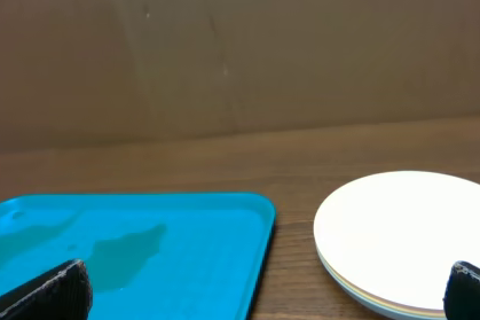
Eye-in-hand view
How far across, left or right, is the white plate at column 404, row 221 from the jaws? right by 13.4 cm
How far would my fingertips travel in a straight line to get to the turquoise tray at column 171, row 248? around 32.7 cm
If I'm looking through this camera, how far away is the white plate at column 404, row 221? around 36.2 cm
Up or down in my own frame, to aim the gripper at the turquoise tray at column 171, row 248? down
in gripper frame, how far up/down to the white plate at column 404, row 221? down by 14.8 cm
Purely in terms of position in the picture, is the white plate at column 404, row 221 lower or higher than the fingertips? higher
